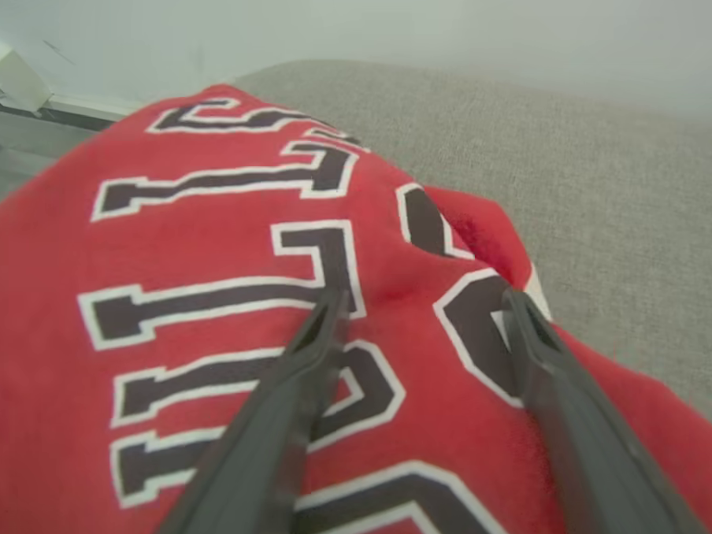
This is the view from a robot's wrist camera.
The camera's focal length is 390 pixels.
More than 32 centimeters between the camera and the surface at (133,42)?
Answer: Yep
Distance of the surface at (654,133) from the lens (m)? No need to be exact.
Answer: 0.18 meters
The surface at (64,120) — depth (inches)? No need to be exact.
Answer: 29 inches
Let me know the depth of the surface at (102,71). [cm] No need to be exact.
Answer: 65 centimeters
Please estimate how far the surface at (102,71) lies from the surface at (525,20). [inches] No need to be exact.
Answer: 25 inches
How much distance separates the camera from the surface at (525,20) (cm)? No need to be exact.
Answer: 32 centimeters
